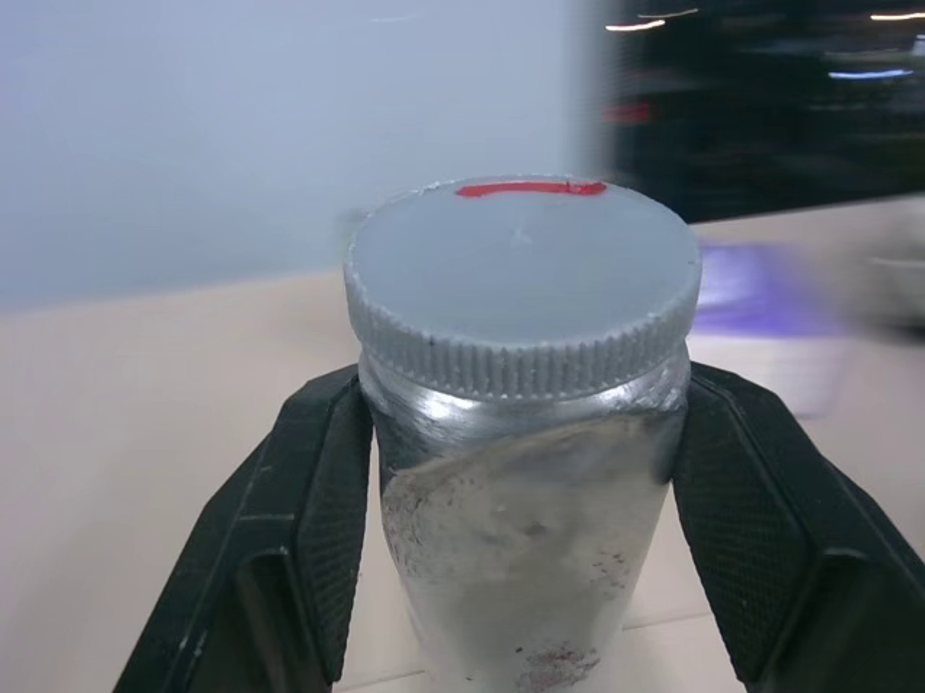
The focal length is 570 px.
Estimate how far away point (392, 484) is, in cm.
8.6
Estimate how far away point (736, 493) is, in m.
0.07
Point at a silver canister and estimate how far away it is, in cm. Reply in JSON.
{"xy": [522, 306], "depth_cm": 7.0}
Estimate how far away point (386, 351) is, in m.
0.07
